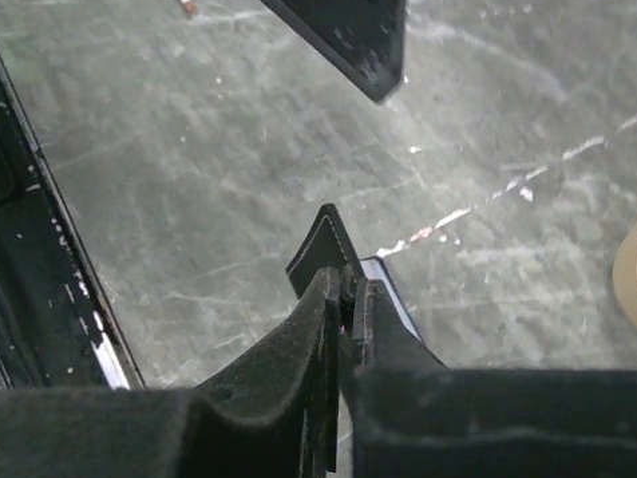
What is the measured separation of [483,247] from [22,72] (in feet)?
1.033

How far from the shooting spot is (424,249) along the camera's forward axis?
13.78 inches

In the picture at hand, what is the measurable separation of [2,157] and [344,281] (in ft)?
1.013

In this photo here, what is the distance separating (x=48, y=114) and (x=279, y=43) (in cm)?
15.3

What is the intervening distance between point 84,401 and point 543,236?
13.63 inches

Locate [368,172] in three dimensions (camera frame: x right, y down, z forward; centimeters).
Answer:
(3.2, -4.2, 36.1)

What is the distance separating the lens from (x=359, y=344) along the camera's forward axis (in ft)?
0.319

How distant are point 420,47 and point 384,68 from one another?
0.191m

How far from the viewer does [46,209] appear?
1.217 ft

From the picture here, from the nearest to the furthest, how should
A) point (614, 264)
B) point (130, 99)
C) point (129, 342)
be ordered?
point (614, 264) < point (129, 342) < point (130, 99)

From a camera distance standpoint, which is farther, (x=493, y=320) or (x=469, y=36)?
(x=469, y=36)

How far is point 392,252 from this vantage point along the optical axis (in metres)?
0.351

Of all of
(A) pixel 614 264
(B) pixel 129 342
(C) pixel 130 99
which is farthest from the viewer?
(C) pixel 130 99

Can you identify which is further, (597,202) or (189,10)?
(189,10)

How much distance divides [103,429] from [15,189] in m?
0.376

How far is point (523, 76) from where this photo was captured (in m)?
0.364

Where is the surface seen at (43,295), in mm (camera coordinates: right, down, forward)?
(-161, 33, 362)

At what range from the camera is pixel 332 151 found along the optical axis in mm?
365

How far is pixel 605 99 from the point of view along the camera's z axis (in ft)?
1.171

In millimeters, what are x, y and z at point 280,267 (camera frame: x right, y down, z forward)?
(-22, 17, 355)

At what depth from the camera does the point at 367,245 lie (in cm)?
35.3

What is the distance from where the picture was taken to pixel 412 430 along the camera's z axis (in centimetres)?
3.1

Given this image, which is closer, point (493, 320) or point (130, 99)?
point (493, 320)
